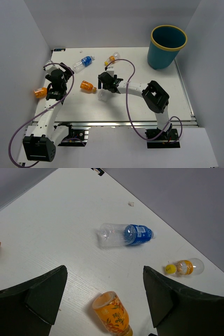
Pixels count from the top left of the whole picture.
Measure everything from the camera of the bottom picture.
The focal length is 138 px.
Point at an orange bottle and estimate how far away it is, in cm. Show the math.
Pixel: (112, 315)
Opposite edges: (101, 321), (124, 308)
Size in the image = sqrt((124 - 101)**2 + (321 - 308)**2) = 26 px
True size ~ 5.9 cm
Distance = focal length * true size / size in the image = 138 * 5.9 / 26 = 31.3 cm
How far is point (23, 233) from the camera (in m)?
0.335
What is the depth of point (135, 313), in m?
0.393
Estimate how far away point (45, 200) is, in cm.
38.8
